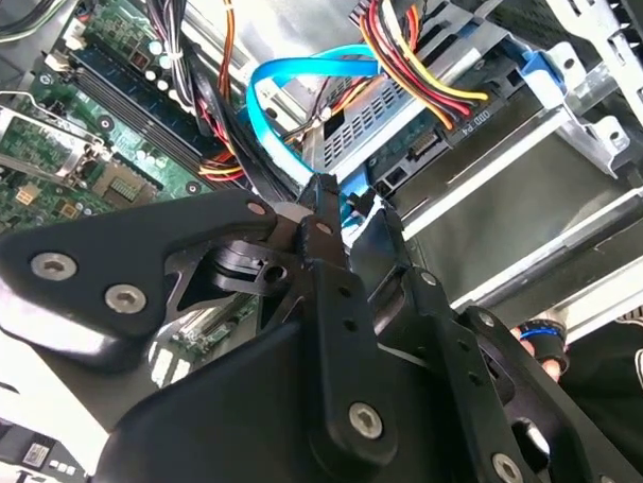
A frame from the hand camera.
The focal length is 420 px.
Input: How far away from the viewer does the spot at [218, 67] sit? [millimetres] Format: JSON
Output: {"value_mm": 281}
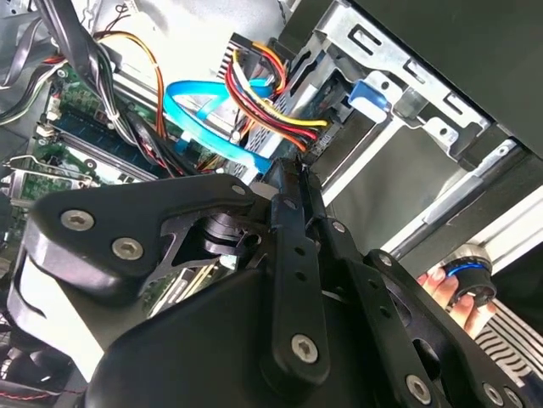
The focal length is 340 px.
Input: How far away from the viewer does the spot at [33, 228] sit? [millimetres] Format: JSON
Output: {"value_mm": 64}
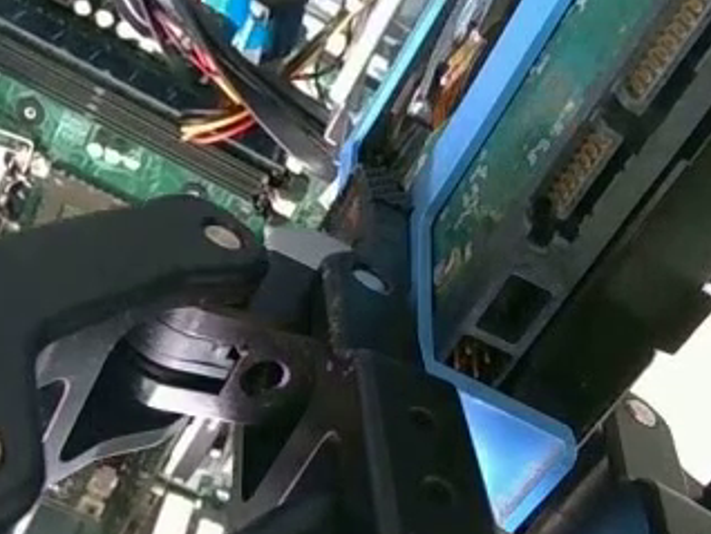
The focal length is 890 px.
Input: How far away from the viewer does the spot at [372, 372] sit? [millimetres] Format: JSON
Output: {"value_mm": 93}
